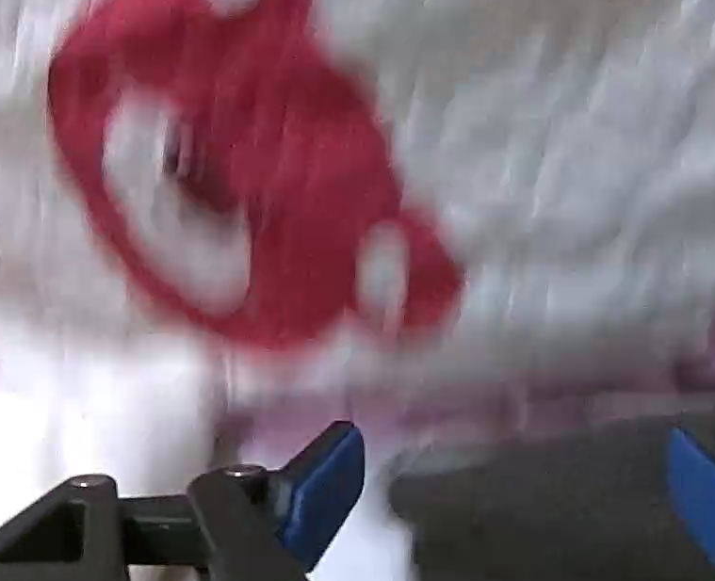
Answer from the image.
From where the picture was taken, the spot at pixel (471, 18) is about 26.5 centimeters away.
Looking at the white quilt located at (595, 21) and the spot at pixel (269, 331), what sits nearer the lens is the white quilt located at (595, 21).
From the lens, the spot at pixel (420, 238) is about 32.6 centimeters away.
